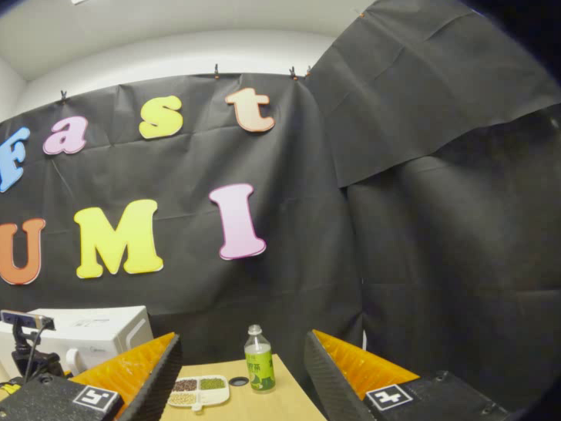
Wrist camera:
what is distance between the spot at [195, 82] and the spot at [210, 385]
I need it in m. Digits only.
1.319
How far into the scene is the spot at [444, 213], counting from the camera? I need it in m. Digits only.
0.557
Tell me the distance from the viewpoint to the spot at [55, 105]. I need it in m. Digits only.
0.699
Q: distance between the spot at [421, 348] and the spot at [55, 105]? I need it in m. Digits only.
1.851
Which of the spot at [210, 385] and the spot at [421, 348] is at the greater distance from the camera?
spot at [421, 348]
